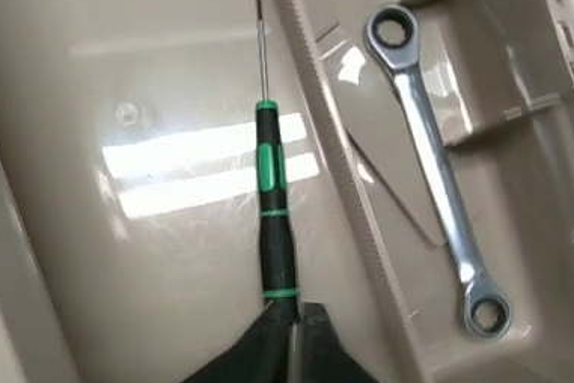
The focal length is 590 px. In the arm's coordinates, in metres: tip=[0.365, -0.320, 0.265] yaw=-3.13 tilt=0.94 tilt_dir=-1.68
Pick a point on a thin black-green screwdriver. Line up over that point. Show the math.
Thin black-green screwdriver: at (276, 242)
Spot straight below the gripper: (255, 289)
Gap right in the image ≈ 0.003 m
Gap up in the image ≈ 0.024 m
Image right, in the arm's axes = (cos(yaw), sin(yaw)) = (cos(-3.13), sin(-3.13)) = (-1.000, -0.012)
Image up, in the arm's axes = (-sin(yaw), cos(yaw)) = (0.012, -1.000)
Move = gap right * image right + gap up * image up = 0.003 * (-1.000, -0.012) + 0.024 * (0.012, -1.000) = (-0.003, -0.024) m
New position = tip + move = (0.365, -0.320) + (-0.003, -0.024) = (0.362, -0.344) m
Length of the move = sqrt((-0.003)^2 + (-0.024)^2) = 0.024 m
Lined up already (within 0.02 m)? 0.024 >= 0.02, so no
